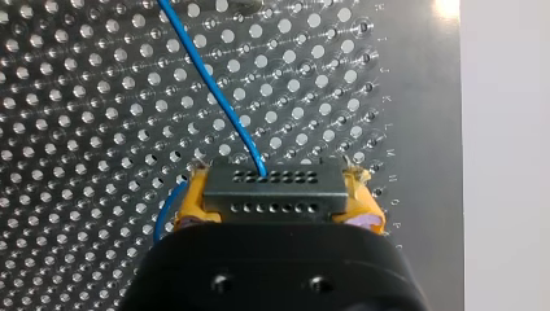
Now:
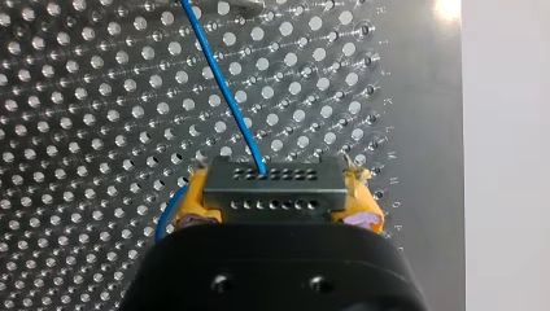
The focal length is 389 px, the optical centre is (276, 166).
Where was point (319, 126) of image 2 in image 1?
[318, 123]
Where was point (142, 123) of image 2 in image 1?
[140, 121]
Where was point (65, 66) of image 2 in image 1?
[63, 64]
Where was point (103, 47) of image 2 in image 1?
[101, 44]
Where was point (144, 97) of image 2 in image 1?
[143, 95]
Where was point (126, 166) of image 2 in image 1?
[125, 164]
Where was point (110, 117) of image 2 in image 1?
[109, 114]
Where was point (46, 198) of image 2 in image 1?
[44, 197]
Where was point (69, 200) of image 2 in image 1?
[68, 198]
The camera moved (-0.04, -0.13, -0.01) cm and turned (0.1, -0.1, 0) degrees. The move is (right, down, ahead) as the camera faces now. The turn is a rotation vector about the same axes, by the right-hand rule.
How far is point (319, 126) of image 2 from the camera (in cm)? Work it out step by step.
Match in image 1: (318, 123)
Lens distortion: small
With the camera's turn undone = (318, 123) rotated by (-0.1, 0.1, 0) degrees = (319, 124)
Shift in y = 124 - 126 = -2 px, too small to triangulate
Depth ≈ 31.4 cm
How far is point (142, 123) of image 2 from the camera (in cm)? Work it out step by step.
Match in image 1: (140, 121)
Lens distortion: small
With the camera's turn undone = (140, 121) rotated by (-0.1, 0.1, 0) degrees = (141, 122)
Shift in x = 141 - 142 = -1 px, too small to triangulate
Depth ≈ 32.9 cm
